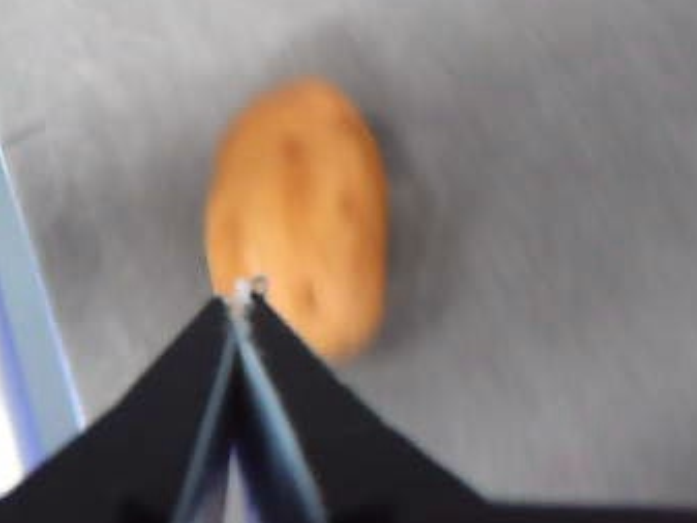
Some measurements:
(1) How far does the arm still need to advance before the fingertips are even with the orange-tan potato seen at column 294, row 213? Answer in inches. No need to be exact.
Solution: 6 in more.
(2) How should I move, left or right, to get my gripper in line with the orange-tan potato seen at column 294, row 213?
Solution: Right.
